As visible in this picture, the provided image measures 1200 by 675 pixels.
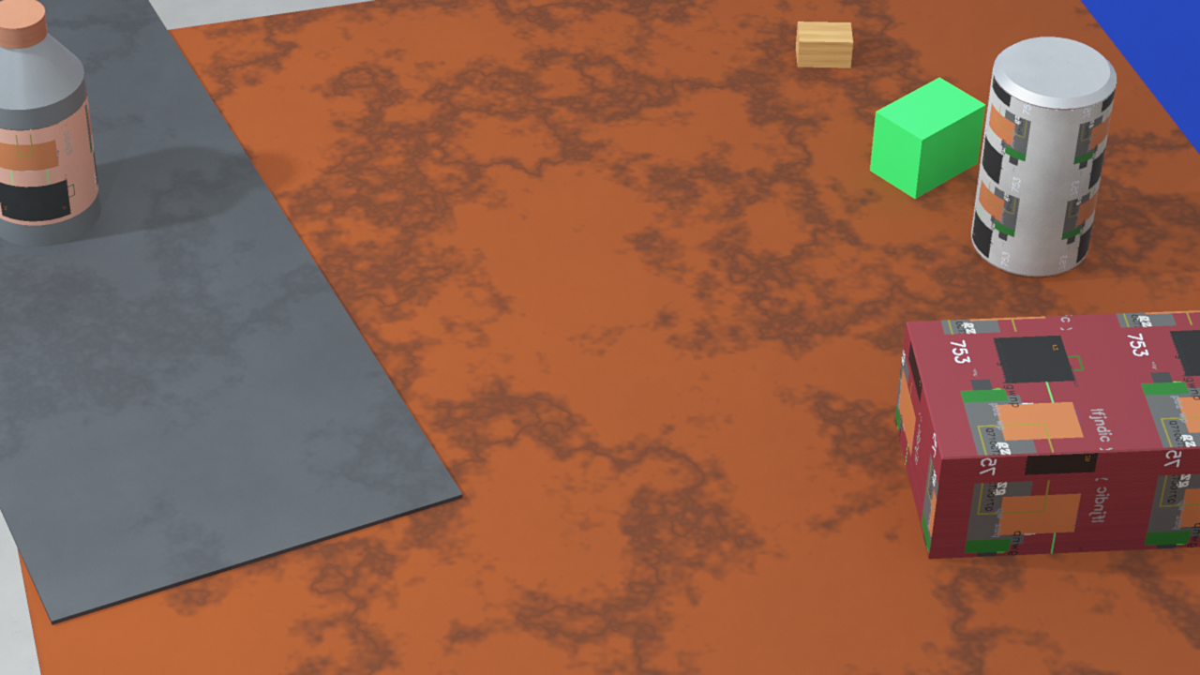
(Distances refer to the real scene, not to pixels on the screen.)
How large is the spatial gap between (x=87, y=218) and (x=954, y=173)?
0.50 m

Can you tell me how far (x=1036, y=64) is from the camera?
4.842 feet

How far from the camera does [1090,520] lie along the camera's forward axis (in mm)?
1348

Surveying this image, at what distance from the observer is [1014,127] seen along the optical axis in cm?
147.0

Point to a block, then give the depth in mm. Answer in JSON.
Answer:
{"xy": [824, 44], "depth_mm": 1675}

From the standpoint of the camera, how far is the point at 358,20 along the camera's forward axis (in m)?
1.72

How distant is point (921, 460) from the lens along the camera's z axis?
53.79 inches

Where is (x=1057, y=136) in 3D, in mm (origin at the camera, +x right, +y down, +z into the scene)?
(244, -107, 1463)

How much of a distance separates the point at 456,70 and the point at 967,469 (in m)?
0.50

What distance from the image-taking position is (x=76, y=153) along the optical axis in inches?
59.33

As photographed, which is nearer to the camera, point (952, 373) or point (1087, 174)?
point (952, 373)

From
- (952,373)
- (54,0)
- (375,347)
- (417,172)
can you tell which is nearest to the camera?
(952,373)

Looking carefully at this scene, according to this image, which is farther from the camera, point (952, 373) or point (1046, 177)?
point (1046, 177)

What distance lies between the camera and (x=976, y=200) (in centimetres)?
153.3

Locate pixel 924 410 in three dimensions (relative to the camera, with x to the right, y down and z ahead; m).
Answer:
(0.160, 0.036, 1.351)

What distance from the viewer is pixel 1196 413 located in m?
1.34

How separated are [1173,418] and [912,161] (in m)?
0.29

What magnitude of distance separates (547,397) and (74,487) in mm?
249
